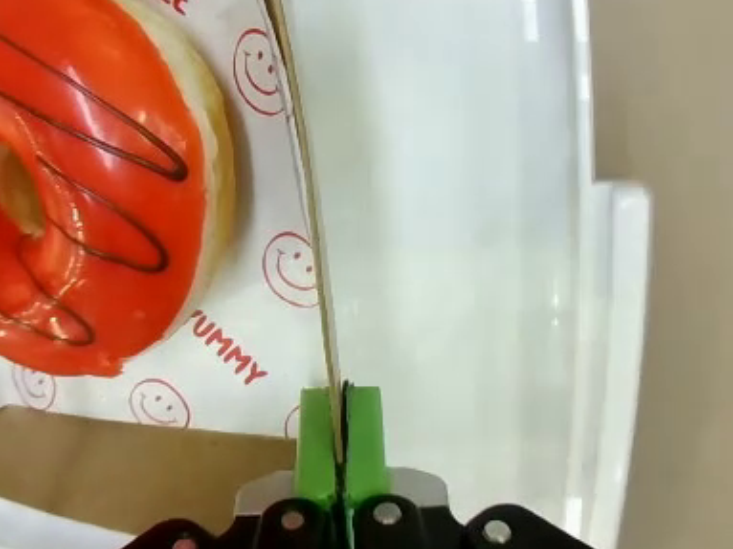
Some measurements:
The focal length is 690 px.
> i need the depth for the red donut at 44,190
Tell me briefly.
Roughly 4.8 in.
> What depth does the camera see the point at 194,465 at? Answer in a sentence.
That's 6.4 in.
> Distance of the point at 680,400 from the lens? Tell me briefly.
Close to 8.6 in.
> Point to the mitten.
I can't see the mitten here.
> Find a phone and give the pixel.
No phone in view, so I can't say.
